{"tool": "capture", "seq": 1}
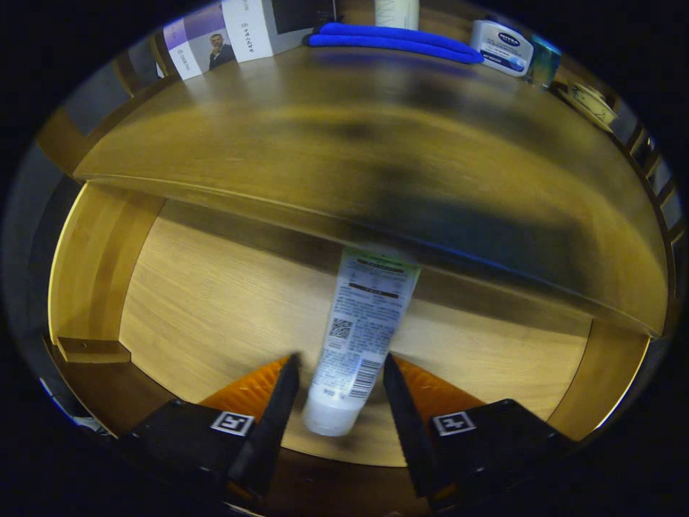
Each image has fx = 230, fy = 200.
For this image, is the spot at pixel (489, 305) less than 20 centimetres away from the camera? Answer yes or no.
yes

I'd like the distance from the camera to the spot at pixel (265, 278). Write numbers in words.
seventeen centimetres

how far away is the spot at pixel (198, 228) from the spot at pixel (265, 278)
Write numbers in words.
nine centimetres

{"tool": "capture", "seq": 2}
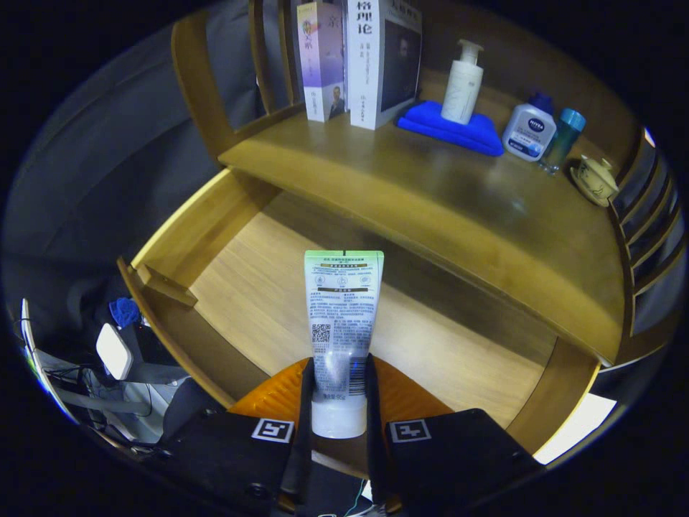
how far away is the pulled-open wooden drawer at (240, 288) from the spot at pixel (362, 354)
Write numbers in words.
twenty centimetres

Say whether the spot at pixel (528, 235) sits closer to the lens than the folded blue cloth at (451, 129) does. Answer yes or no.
yes

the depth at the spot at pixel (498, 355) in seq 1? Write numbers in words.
fourteen centimetres

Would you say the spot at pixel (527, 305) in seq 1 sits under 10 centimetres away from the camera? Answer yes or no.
no

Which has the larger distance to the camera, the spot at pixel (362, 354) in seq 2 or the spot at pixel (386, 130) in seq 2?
the spot at pixel (386, 130) in seq 2

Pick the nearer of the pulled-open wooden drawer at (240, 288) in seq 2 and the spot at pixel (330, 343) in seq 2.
the spot at pixel (330, 343) in seq 2

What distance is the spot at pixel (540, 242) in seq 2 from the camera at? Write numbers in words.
sixteen centimetres

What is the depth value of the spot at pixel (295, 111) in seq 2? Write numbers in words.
twenty-eight centimetres

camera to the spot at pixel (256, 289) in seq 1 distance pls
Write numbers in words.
seventeen centimetres

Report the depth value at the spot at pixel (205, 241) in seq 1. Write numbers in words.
eighteen centimetres

